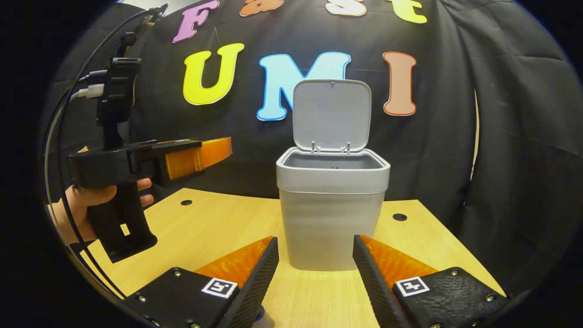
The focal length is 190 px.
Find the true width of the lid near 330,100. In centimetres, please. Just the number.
19.2

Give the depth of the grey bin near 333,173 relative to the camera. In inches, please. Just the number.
10.4

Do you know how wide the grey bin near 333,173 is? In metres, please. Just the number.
0.172

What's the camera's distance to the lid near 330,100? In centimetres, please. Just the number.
42.8

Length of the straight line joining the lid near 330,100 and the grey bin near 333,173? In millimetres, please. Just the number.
247

